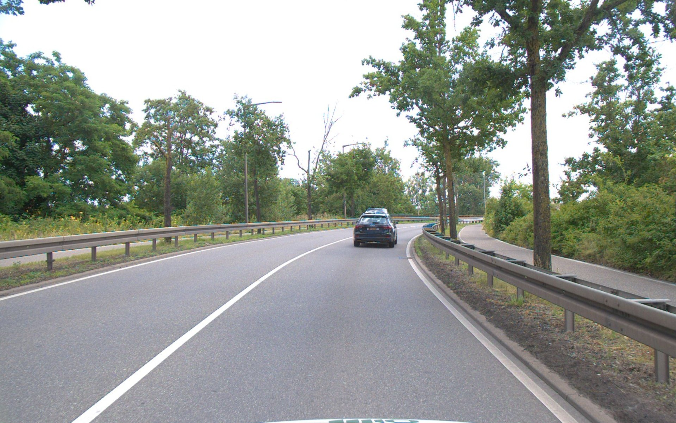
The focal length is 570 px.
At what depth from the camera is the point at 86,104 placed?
114ft

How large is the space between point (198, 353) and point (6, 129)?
3371cm

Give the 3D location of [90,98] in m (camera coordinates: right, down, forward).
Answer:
(-16.09, -6.62, 36.11)

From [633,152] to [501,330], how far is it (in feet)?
48.5

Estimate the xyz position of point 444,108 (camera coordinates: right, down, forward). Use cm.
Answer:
(378, -356, 2136)

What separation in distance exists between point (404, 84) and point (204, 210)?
86.4 feet

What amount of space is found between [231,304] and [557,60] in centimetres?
655

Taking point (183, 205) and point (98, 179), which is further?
point (183, 205)

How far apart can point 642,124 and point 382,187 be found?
53.4 meters

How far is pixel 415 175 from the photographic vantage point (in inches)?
1277

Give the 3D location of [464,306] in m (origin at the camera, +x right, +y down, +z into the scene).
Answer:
(1.94, 1.49, 9.11)

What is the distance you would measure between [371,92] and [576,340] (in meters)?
17.8

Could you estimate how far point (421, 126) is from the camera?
2172 cm

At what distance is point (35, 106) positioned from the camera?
35.8 m

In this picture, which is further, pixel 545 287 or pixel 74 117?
pixel 74 117

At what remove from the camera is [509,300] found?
878cm

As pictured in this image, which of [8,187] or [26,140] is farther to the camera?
[26,140]

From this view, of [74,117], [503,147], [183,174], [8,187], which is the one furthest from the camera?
[183,174]

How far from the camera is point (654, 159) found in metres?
18.1

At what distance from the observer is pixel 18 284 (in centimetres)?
1002

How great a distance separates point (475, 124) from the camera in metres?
22.0

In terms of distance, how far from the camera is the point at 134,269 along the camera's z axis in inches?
544

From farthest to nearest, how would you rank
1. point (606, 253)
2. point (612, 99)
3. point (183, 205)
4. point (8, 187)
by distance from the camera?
1. point (183, 205)
2. point (8, 187)
3. point (612, 99)
4. point (606, 253)
